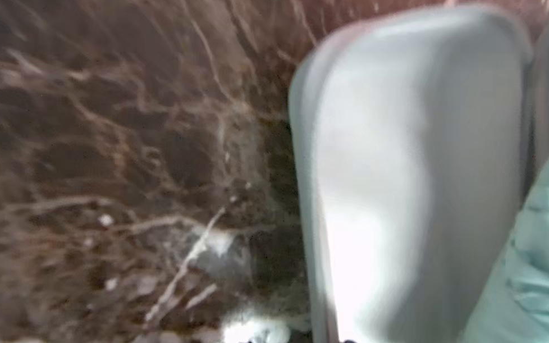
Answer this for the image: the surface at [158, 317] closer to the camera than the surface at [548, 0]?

Yes.

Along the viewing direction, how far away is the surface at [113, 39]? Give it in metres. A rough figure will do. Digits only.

0.08

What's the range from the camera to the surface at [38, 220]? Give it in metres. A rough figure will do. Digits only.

0.08

